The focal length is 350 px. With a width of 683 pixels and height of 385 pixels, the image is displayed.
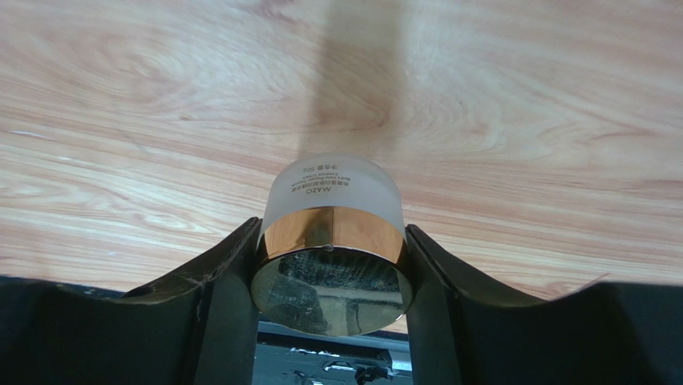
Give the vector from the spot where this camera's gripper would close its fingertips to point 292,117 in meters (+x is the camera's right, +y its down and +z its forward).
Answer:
(-0.021, -0.053, 0.018)

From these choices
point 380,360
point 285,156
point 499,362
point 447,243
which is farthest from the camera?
point 380,360

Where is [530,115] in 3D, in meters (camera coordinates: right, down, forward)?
(0.093, -0.036, 0.165)

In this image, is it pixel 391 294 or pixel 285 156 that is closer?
pixel 391 294

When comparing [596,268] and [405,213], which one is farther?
[596,268]

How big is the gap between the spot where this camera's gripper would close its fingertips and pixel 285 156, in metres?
0.05

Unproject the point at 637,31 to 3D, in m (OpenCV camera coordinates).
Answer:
(0.125, -0.066, 0.143)

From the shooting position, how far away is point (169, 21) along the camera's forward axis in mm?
143

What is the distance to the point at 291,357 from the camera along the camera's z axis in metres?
0.28

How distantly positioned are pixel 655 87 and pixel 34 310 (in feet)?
0.73

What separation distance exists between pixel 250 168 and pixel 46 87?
0.10m

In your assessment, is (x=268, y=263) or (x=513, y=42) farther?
(x=513, y=42)

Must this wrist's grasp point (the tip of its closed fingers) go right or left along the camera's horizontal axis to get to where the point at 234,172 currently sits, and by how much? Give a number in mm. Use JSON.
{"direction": "left", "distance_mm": 54}

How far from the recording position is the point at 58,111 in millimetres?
166

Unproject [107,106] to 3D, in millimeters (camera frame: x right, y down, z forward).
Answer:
(-110, -40, 165)

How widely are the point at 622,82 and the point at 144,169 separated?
9.36 inches

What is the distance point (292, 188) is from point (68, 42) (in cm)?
12.1

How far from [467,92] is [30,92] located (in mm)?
205

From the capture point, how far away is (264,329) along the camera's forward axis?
271 mm

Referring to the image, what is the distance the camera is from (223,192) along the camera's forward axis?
0.632ft

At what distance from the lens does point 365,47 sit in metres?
0.15

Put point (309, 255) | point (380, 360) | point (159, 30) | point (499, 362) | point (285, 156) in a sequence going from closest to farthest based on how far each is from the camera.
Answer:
point (499, 362), point (309, 255), point (159, 30), point (285, 156), point (380, 360)

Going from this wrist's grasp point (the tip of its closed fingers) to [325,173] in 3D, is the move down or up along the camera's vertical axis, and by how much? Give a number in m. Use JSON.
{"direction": "up", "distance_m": 0.024}

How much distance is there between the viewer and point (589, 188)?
0.19m

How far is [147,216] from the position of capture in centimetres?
20.3

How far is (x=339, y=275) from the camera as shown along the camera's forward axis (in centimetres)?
10.9

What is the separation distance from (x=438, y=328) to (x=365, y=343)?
218 mm
